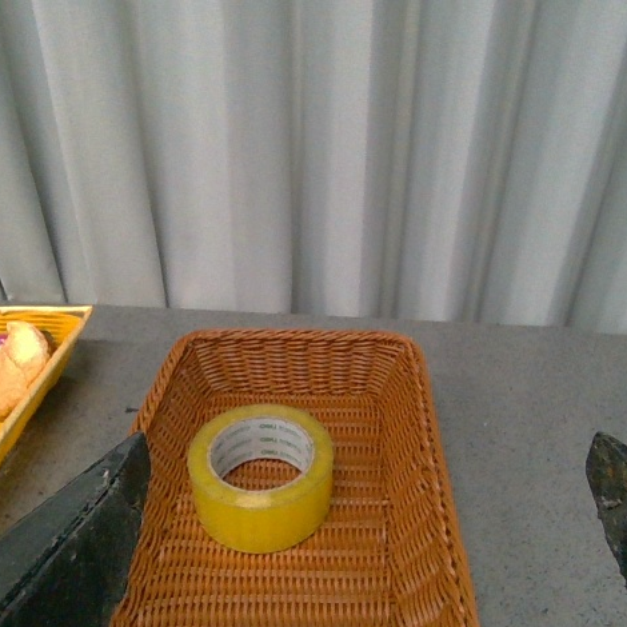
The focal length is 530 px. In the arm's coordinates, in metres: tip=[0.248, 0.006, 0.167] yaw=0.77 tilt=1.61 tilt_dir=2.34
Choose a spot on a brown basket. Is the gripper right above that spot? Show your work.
Brown basket: at (414, 535)
Going straight down, the gripper lands: below the image
Error right in the image ≈ 0.057 m
Error up in the image ≈ 0.185 m
Image right, in the arm's axes = (cos(yaw), sin(yaw)) = (cos(0.77), sin(0.77)) = (0.718, 0.696)
Image up, in the arm's axes = (-sin(yaw), cos(yaw)) = (-0.696, 0.718)
Move = error right × image right + error up × image up = 0.057 × (0.718, 0.696) + 0.185 × (-0.696, 0.718) = (-0.088, 0.173) m
Goal = tip + move = (0.248, 0.006) + (-0.088, 0.173) = (0.160, 0.179) m
Length of the move = √((-0.088)² + 0.173²) = 0.194 m
Lined up (within 0.02 m)? 0.194 ≥ 0.02, so no
